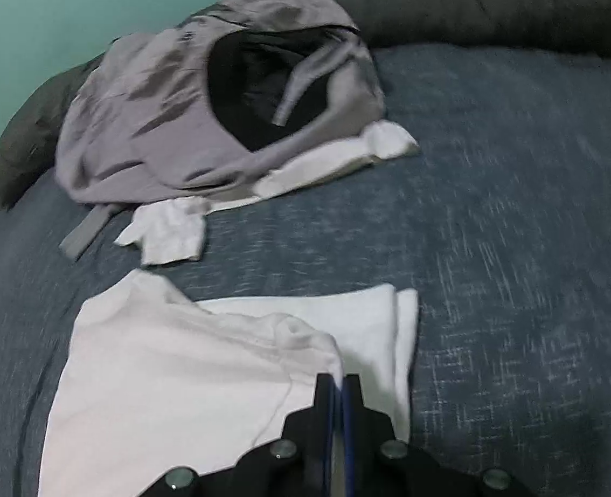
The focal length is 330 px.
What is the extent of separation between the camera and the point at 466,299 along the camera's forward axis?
0.544 ft

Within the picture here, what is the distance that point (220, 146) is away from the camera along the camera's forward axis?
305 millimetres

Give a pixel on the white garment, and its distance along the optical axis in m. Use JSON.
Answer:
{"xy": [186, 371], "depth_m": 0.164}

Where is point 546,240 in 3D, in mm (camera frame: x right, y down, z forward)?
(154, -11, 176)

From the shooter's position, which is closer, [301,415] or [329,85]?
[301,415]

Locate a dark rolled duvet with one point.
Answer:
(498, 0)

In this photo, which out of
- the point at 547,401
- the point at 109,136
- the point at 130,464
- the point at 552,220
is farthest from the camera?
the point at 109,136

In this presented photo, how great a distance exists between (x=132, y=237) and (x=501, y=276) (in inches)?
11.91

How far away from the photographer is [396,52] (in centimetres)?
47.2

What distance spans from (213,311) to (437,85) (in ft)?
1.223

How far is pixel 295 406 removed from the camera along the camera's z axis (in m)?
0.137

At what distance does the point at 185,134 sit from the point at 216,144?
60mm

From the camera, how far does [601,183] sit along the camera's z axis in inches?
7.70

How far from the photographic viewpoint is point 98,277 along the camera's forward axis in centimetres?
28.5

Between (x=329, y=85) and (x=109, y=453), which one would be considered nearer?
(x=109, y=453)

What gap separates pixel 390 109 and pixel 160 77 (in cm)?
28.6

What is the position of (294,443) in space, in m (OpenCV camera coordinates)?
(-0.004, 0.051, 0.077)

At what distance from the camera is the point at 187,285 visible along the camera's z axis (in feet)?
0.774

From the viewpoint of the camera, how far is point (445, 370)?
0.144 m
